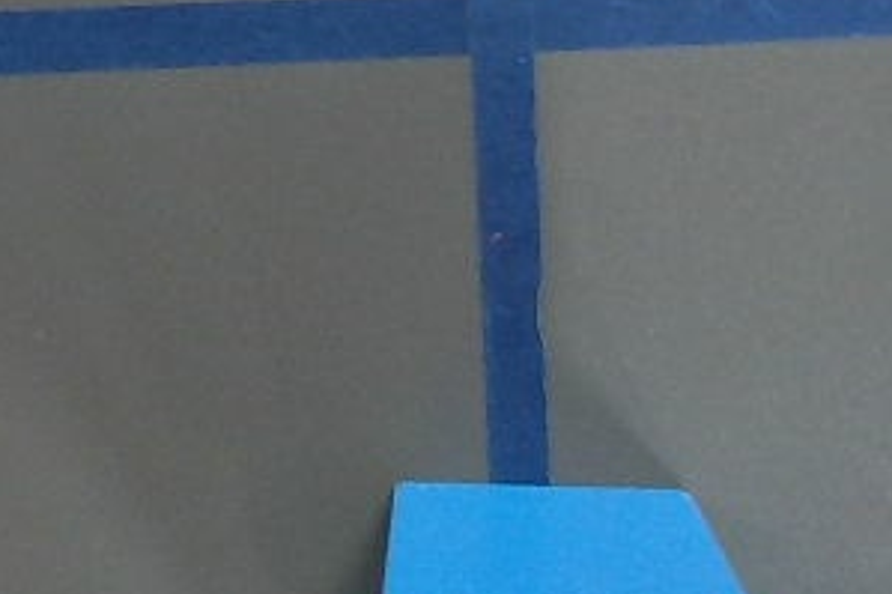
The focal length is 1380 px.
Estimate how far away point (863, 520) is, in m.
0.225
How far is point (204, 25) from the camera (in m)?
0.216
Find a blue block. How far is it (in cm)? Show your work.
Position in the image: (484, 556)
Opposite edges: (386, 561), (726, 561)
Span in pixels = 726 − 386 = 340 px
Real span ≈ 4.7 cm
Depth = focal length × real span ÷ span in pixels = 1380 × 4.7 ÷ 340 = 19.1 cm
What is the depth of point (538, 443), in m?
0.223
